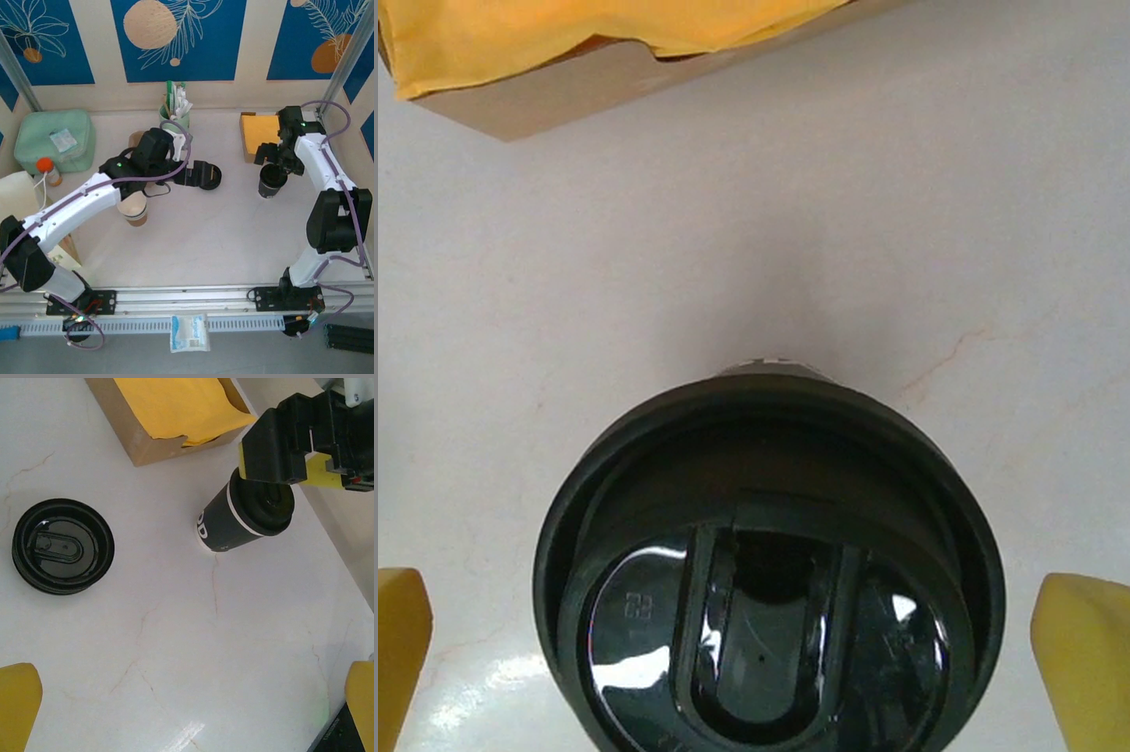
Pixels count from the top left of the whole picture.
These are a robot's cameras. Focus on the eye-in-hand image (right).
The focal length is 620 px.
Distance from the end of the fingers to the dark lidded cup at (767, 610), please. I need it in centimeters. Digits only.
0.6

